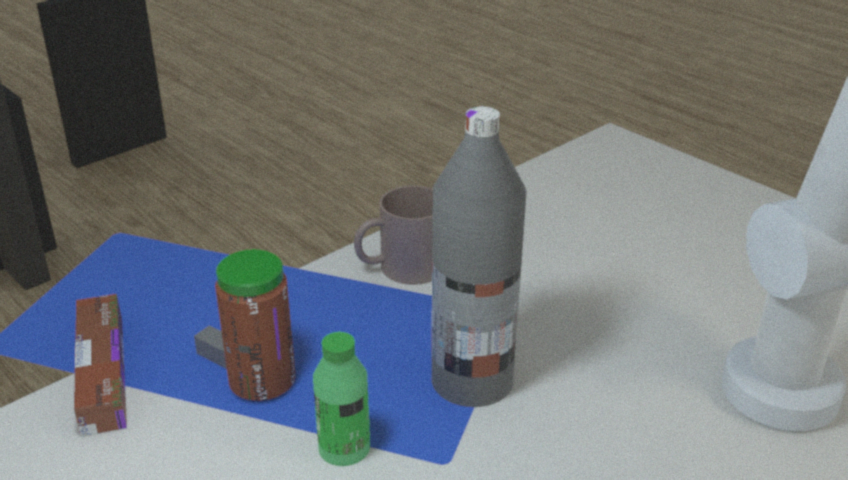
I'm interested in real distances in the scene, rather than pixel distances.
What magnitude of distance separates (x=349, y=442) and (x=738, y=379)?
40.0 cm

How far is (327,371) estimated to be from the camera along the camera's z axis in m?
0.87

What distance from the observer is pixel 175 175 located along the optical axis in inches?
119.25

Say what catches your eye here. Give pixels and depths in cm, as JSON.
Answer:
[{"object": "bottle", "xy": [476, 267], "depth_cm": 89.8}, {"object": "mug", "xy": [402, 235], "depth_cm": 114.0}]

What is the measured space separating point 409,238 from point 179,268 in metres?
0.30

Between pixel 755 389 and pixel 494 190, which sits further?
pixel 755 389

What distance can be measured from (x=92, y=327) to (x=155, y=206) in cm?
188.8

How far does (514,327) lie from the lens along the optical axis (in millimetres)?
965

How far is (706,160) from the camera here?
3.12 m

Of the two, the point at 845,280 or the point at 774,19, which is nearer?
the point at 845,280

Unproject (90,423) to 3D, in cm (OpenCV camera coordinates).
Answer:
(-32.9, 18.1, 94.8)

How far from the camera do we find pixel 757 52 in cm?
391.6

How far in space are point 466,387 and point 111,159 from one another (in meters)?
2.42

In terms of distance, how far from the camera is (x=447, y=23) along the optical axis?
4191 millimetres

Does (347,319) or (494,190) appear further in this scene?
(347,319)

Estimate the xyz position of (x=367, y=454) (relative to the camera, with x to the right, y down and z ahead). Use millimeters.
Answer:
(-55, 208, 934)

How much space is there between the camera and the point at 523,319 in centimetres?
111.8

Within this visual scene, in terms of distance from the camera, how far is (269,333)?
3.119 ft
